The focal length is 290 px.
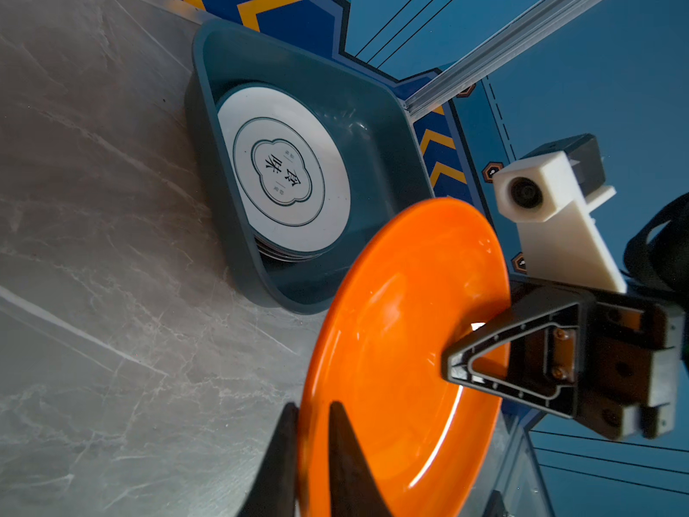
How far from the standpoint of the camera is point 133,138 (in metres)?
0.227

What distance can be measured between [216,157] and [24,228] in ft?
0.425

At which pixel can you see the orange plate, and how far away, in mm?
(395, 358), 137 mm

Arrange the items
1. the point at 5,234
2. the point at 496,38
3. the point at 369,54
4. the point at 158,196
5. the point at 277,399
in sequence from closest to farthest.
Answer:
the point at 5,234 < the point at 158,196 < the point at 277,399 < the point at 369,54 < the point at 496,38

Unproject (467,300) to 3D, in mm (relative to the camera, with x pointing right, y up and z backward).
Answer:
(65, -21, -165)

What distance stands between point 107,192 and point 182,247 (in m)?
0.066

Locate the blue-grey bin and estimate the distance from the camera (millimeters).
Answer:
[362,134], 483 millimeters

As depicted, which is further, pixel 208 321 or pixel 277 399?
pixel 277 399

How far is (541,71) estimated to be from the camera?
60.5 centimetres

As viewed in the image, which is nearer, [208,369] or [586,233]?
[586,233]

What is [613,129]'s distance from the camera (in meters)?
0.560

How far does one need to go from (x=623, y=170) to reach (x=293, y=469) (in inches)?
28.62

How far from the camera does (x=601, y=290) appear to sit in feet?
0.586

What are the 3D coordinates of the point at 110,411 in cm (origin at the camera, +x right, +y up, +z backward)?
(-15.7, -9.6, -18.0)

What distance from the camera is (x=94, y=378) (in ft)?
0.581

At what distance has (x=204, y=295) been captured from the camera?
0.243 meters

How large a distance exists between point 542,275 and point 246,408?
0.247 m

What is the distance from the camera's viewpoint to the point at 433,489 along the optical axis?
0.514 feet

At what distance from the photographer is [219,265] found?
260 millimetres
